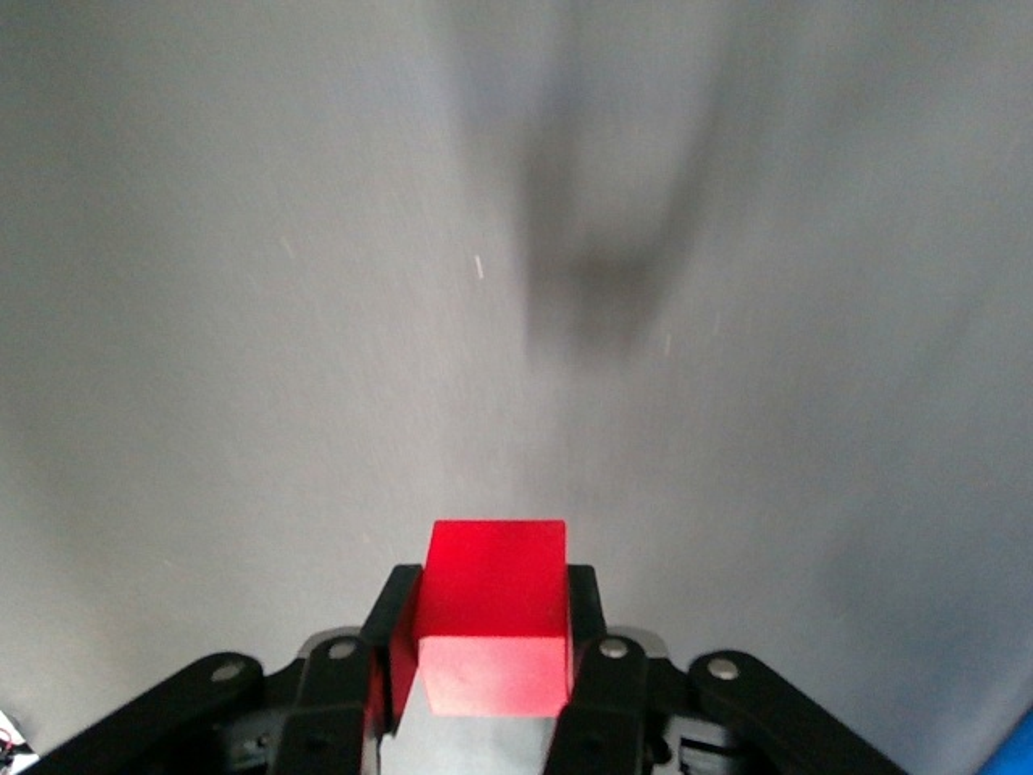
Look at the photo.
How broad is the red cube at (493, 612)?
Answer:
0.034 m
